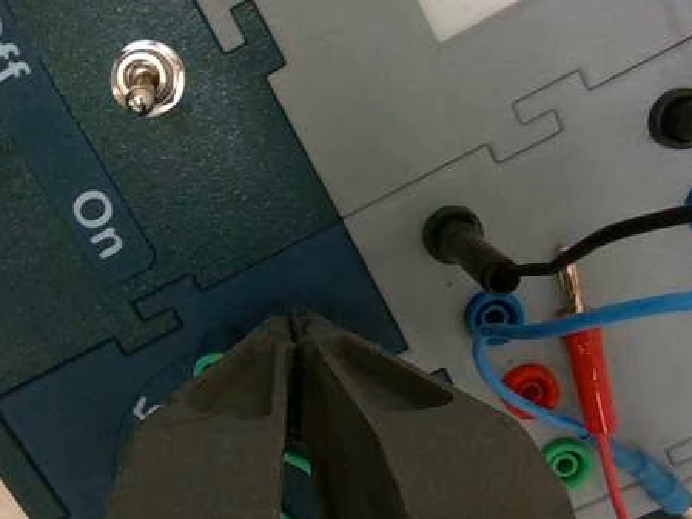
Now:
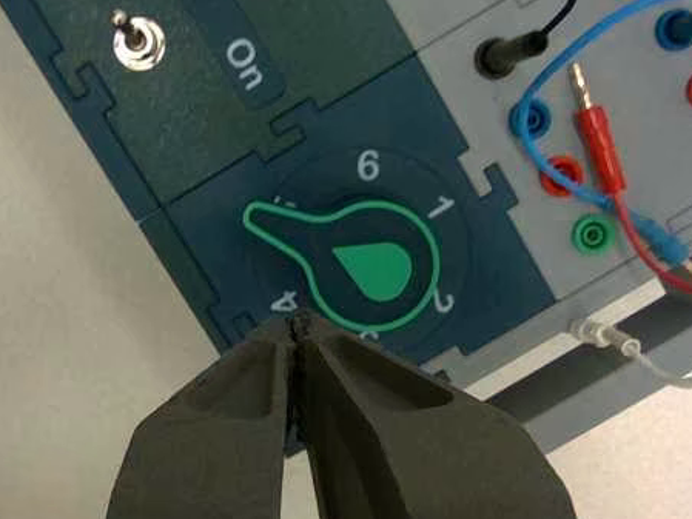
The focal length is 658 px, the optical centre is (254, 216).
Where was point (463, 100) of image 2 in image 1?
[403, 285]
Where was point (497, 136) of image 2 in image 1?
[446, 333]
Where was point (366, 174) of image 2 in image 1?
hidden
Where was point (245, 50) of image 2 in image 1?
[99, 205]
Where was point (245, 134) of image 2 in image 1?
[100, 316]
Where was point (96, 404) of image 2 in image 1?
out of view
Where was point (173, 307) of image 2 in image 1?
hidden
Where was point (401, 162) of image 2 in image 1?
hidden
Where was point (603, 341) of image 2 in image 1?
out of view
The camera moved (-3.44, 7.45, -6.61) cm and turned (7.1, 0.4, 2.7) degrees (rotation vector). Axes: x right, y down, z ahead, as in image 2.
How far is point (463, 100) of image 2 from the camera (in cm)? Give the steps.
Same point in image 1: (403, 285)
Lens distortion: small
Corrected for the turn = (403, 285) rotated by (-7.1, -0.4, -2.7) degrees = (406, 362)
Parallax in y = 362 - 100 = 262 px
Pixels from centre = 362 - 216 = 146 px
Depth = (focal length · move down - pixels from centre · move ahead) / parallax = (658 · 7.45 - 146 · (-6.61)) / 262 = (4902.1 - (-965.06)) / 262 = 5867.16 / 262 = 22.4 cm
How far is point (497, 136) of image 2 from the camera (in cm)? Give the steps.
Same point in image 1: (446, 333)
Lens distortion: small
Corrected for the turn = (446, 333) rotated by (-7.1, -0.4, -2.7) degrees = (454, 410)
Parallax in y = 410 - 136 = 274 px
Pixels from centre = 410 - 216 = 194 px
Depth = (focal length · move down - pixels from centre · move ahead) / parallax = (658 · 7.45 - 194 · (-6.61)) / 274 = (4902.1 - (-1282.34)) / 274 = 6184.44 / 274 = 22.6 cm
